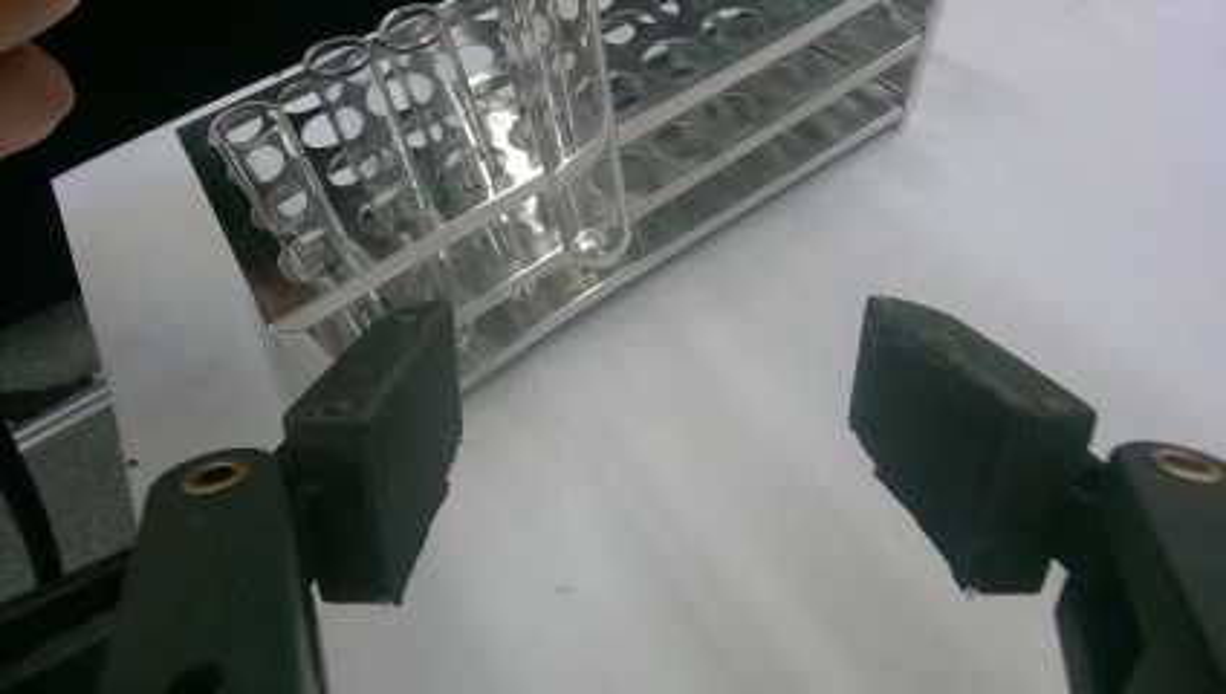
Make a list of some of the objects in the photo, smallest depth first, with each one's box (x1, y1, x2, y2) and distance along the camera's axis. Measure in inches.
1. glass test tube: [379, 3, 529, 266], 5.2 in
2. glass test tube: [208, 101, 359, 283], 5.3 in
3. glass test tube: [304, 38, 442, 243], 5.4 in
4. metal test tube rack: [179, 0, 943, 387], 8.4 in

